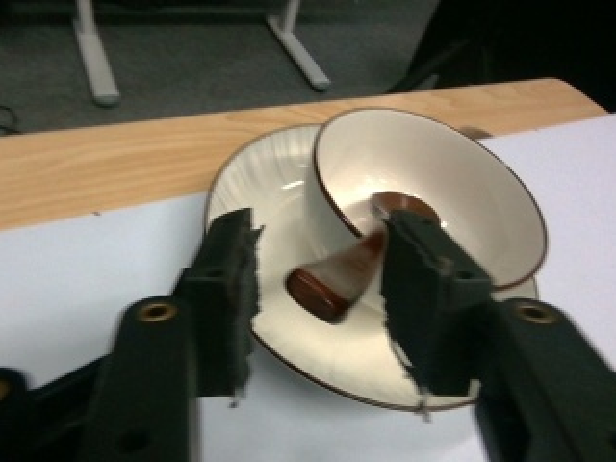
does pixel (216, 128) sit further than 50 centimeters away from the lens no
does pixel (322, 210) sit further than 34 centimeters away from the lens no
does pixel (597, 156) sit further than 100 centimeters away from the lens no
does pixel (270, 87) sit further than 90 centimeters away from the lens yes
does pixel (51, 45) sit further than 70 centimeters away from the lens yes
